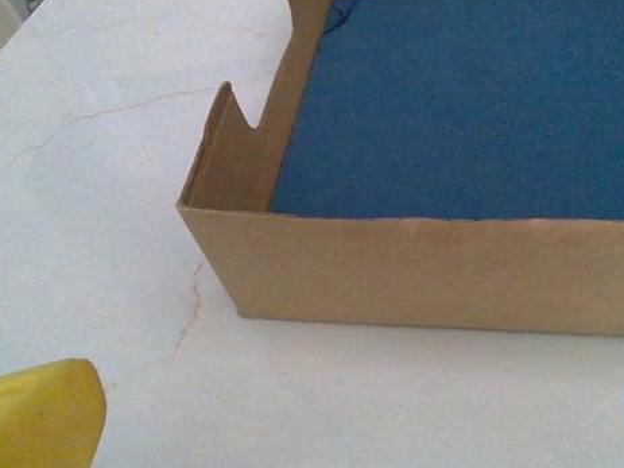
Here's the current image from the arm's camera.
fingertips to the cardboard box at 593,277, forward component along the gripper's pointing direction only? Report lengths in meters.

0.041 metres

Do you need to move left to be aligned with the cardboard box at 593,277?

no

